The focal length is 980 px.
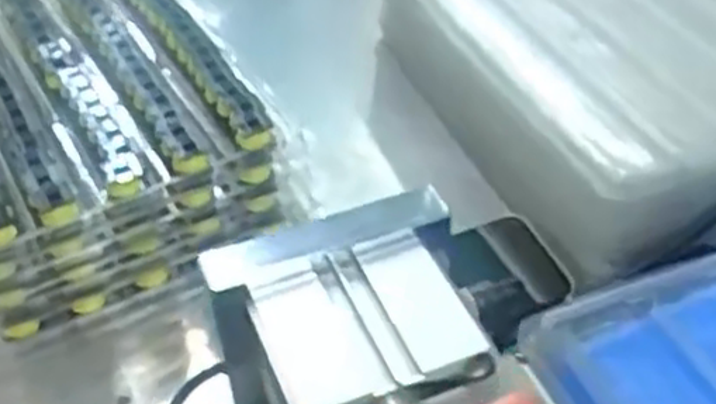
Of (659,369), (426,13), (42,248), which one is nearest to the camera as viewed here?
(659,369)

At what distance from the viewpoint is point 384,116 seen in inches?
29.59

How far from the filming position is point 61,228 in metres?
0.507

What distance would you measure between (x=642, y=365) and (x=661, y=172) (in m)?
0.181

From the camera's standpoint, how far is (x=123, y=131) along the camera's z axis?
56.4cm

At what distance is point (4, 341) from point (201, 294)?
11.5cm

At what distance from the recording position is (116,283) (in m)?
0.552

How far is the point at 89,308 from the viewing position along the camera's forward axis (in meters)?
0.553

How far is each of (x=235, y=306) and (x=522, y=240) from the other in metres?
0.240

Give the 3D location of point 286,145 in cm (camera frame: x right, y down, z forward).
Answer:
(-4.1, -3.2, 55.0)

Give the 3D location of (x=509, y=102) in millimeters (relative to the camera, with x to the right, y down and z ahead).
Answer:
(89, -58, 570)

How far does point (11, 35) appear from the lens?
641 millimetres

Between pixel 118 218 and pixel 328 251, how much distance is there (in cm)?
18.7

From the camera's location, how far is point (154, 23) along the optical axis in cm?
64.4

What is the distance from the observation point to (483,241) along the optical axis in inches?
22.15

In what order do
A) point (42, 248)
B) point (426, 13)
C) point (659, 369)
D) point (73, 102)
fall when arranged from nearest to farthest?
1. point (659, 369)
2. point (42, 248)
3. point (73, 102)
4. point (426, 13)

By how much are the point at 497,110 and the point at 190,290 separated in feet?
0.695

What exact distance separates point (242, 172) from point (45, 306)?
13.1cm

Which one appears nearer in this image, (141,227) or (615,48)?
(141,227)

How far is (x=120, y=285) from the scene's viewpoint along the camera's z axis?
1.817 ft

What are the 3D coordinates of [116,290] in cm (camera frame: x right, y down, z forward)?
(-13.8, 5.0, 55.5)

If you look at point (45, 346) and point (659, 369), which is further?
point (45, 346)

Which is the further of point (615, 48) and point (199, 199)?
point (615, 48)
